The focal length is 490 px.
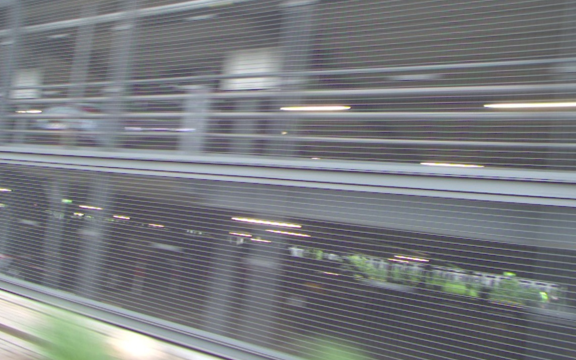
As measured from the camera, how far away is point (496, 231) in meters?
4.36

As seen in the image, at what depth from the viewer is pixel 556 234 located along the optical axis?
411 cm

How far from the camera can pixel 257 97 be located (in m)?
5.58

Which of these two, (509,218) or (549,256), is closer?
(549,256)

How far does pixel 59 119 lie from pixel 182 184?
2655 mm

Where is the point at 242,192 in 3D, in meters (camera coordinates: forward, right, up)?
(5.58, -0.53, -0.14)

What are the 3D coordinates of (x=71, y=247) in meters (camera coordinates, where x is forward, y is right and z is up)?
(6.14, -2.84, -0.84)

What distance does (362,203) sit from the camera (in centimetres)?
487

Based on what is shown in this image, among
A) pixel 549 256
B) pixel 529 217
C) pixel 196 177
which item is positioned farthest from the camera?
pixel 196 177

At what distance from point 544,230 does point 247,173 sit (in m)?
2.71

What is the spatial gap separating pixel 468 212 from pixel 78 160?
4.73 metres

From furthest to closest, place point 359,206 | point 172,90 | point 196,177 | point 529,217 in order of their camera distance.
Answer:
1. point 172,90
2. point 196,177
3. point 359,206
4. point 529,217

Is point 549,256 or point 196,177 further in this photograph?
point 196,177

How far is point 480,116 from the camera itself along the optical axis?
4595 millimetres

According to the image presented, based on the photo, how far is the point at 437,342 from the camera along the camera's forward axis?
40.4 feet

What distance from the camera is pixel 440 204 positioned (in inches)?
183

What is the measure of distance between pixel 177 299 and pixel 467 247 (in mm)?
9690

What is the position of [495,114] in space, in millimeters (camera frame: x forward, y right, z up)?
(4509, 1765, 534)

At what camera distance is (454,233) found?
4.40m

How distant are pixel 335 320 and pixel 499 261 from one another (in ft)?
32.2

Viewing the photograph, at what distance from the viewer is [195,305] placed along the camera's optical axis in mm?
11777

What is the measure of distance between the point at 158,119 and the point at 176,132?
25.2 inches

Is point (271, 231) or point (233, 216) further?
point (233, 216)
